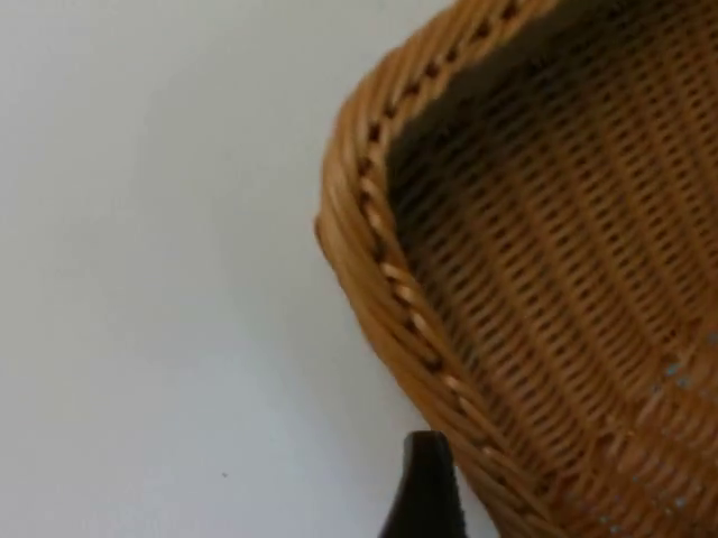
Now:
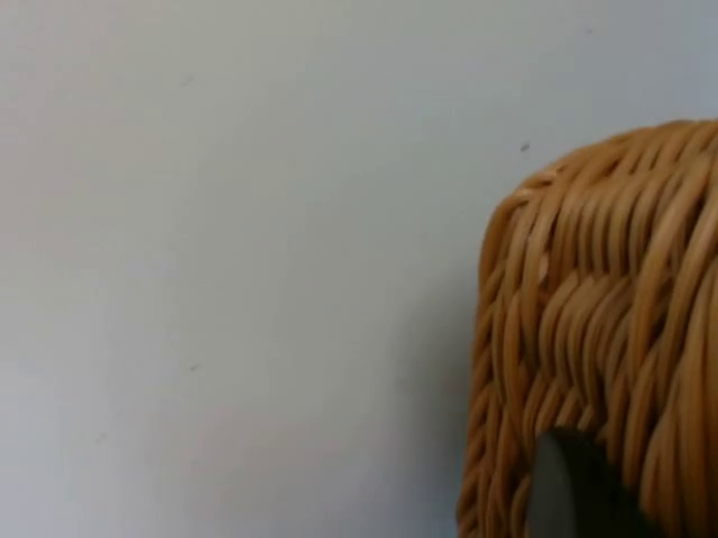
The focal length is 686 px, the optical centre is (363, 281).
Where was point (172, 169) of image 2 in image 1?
out of view
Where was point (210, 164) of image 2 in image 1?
out of view
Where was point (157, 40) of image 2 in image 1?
out of view
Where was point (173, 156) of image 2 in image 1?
out of view
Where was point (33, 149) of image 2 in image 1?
out of view
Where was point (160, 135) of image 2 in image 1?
out of view
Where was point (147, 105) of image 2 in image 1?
out of view
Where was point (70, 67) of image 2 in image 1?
out of view
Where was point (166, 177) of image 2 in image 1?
out of view
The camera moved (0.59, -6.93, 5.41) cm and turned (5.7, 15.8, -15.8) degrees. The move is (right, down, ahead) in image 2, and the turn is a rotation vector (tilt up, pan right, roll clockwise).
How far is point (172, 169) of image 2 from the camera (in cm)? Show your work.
In image 1: out of view, so can't triangulate
Estimated depth ≈ 17.0 cm
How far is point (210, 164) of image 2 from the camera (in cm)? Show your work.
In image 1: out of view, so can't triangulate
Estimated depth ≈ 17.6 cm
